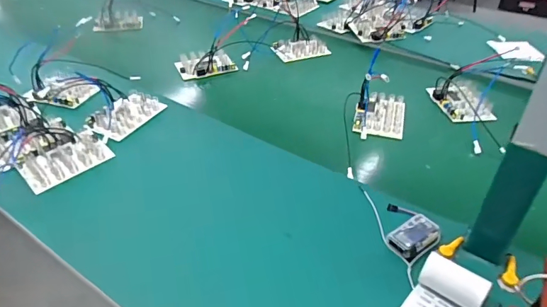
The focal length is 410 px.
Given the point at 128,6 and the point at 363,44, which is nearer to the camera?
the point at 363,44

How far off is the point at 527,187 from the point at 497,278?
12.3 cm

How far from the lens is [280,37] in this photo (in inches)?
39.31

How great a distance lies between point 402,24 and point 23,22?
3.568 feet

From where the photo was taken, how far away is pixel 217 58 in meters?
0.951

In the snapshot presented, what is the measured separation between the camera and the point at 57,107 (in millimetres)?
768

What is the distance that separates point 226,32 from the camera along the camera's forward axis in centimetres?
90.2

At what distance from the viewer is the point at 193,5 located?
3.795 feet

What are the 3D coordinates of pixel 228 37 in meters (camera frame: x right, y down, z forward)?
(-0.099, -0.255, 0.906)

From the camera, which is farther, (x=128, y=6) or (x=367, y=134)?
(x=128, y=6)

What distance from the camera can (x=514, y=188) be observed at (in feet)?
1.512

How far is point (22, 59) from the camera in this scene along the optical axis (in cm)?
76.8

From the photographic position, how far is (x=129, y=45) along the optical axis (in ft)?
3.625

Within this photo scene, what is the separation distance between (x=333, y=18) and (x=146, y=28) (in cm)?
51.2

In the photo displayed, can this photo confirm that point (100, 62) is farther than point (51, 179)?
Yes

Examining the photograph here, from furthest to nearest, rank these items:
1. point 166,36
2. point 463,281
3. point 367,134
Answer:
1. point 166,36
2. point 367,134
3. point 463,281

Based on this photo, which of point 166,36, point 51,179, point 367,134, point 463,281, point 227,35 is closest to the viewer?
point 463,281

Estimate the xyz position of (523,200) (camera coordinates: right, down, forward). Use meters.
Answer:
(0.279, 0.053, 0.459)

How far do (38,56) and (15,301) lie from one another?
88.2 centimetres

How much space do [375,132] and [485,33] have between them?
564mm

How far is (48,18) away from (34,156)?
0.805 meters

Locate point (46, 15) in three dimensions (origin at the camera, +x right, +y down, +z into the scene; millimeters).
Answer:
(-692, -420, 1253)

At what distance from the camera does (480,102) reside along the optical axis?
799mm
